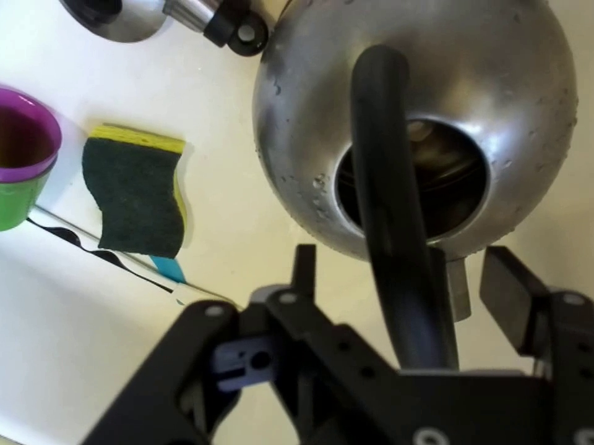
Between the handle at 387,185 and the point at 139,110, what's closest to the camera?

handle at 387,185

From the camera, how far is the point at 286,173? Answer in millimetres. Just the number.

238

How far does the point at 308,96 lie from the point of view of this shot? Answer in millimetres. Just the number.

211

Could you work out the distance between the handle at 387,185 and the point at 286,173? Answer in millimetres. Just the number.

110

How far is the point at 9,109 from me, looking through this camera? Answer in millimetres. Just the number.

362

Which one's further back, the point at 54,52 or the point at 72,284?

point at 72,284

